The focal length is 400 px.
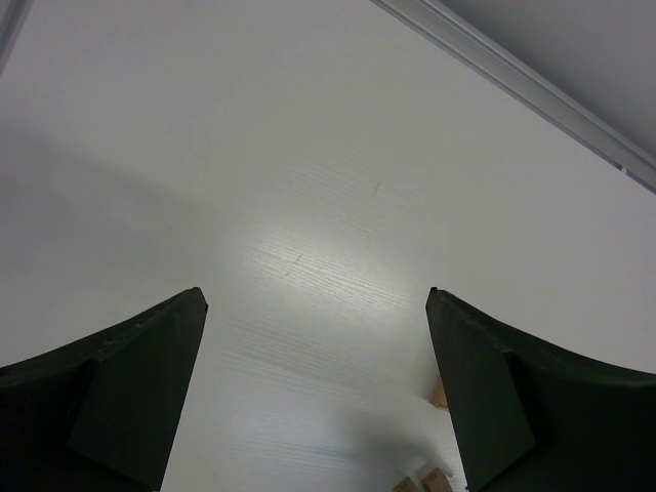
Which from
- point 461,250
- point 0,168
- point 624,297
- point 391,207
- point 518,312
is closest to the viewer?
point 0,168

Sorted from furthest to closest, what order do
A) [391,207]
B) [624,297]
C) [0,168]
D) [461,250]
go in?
[624,297] > [461,250] > [391,207] > [0,168]

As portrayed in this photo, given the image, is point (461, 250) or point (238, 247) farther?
point (461, 250)

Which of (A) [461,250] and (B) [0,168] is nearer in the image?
(B) [0,168]

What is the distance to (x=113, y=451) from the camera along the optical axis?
3.44 inches

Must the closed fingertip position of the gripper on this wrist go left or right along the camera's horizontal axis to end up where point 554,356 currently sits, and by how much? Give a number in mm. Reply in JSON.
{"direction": "right", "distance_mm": 52}

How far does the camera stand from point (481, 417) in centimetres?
9.6

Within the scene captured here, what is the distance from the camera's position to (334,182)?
414 millimetres

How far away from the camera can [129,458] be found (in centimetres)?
9.4

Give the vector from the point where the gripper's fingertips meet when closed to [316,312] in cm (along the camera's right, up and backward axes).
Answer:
(-1.0, -5.0, -26.9)

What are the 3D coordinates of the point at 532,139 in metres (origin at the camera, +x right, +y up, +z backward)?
(0.252, 0.134, -0.500)

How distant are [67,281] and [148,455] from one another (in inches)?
11.60

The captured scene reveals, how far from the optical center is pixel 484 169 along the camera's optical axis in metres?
0.48

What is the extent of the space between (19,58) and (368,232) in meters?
0.34

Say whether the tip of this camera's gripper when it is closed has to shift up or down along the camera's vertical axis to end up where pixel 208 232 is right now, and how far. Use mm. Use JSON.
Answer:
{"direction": "up", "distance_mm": 32}

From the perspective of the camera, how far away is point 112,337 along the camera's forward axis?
0.314ft

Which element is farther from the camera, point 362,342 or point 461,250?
point 461,250

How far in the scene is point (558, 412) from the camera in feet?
0.21

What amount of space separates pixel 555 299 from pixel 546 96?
0.27m

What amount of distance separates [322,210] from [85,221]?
0.21 metres

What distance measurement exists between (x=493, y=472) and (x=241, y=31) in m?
0.40

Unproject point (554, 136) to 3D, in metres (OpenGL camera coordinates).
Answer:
(0.286, 0.141, -0.512)

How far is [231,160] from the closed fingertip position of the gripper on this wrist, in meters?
0.26

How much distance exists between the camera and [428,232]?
459 mm

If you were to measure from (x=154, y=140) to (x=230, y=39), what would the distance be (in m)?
0.12

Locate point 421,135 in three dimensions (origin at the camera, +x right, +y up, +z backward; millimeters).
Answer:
(100, 123, -445)

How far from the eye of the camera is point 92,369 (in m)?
0.08
